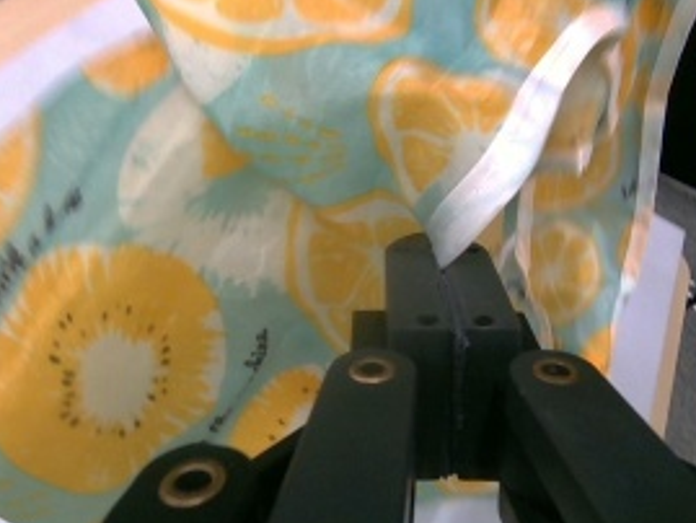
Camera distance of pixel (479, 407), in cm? 8.1 centimetres.
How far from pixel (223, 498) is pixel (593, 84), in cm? 12.4 centimetres.
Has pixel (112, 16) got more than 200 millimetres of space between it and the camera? Yes.
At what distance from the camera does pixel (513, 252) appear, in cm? 13.6 centimetres.
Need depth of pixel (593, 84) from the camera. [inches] 5.2 inches.
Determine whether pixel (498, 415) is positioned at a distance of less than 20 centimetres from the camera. Yes.
